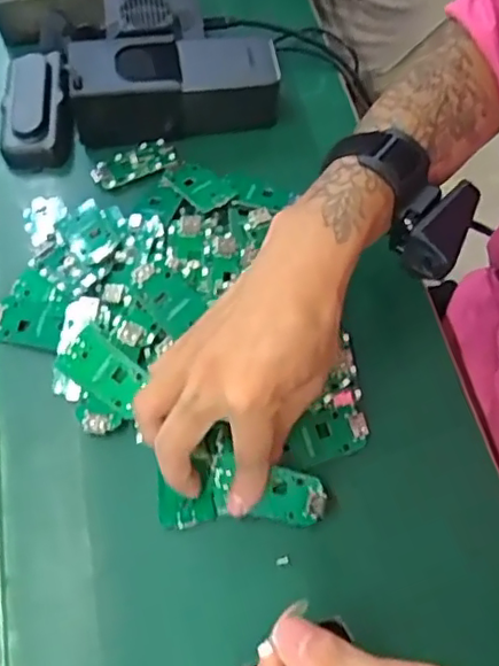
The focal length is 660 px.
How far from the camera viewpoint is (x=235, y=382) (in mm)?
333

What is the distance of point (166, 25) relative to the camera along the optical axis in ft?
1.65

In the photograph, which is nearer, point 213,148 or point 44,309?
point 44,309

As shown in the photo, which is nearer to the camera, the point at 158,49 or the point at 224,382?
the point at 224,382

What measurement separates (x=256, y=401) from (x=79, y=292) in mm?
164

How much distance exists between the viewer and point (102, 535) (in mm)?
389

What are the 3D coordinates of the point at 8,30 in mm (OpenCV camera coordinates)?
(-205, -257, 547)

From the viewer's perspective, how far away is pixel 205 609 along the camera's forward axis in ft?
1.30

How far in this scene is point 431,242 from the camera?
14.66 inches

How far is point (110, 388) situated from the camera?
41.1cm

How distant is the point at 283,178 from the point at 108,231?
0.497 ft

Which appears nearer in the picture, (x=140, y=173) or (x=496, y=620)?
(x=496, y=620)

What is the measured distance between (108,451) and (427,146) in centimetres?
26.9

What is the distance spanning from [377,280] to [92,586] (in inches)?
11.14

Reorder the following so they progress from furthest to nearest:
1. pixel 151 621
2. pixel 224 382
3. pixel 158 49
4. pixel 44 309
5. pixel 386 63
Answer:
pixel 386 63, pixel 158 49, pixel 44 309, pixel 151 621, pixel 224 382

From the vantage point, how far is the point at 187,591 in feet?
1.30

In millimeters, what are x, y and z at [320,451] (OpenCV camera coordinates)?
(43, 72, 408)

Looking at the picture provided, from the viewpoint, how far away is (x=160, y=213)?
0.47 m

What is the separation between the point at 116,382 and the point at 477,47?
30.2 centimetres

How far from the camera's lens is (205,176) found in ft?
1.61

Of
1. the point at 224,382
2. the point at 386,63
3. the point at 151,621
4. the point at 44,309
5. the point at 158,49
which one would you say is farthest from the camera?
the point at 386,63

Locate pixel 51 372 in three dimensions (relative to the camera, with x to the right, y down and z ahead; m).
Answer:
(-0.128, 0.025, 0.428)

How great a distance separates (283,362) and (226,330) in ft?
0.12
